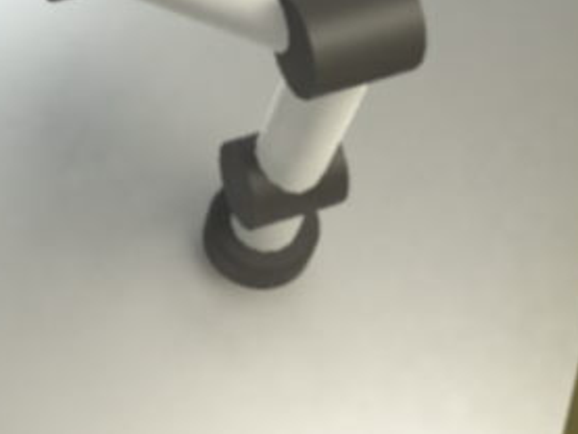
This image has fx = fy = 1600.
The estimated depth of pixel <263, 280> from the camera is 119cm.
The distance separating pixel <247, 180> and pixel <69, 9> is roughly 29cm.
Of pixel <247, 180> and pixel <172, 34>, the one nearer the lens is pixel <247, 180>.
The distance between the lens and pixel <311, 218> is 121cm.
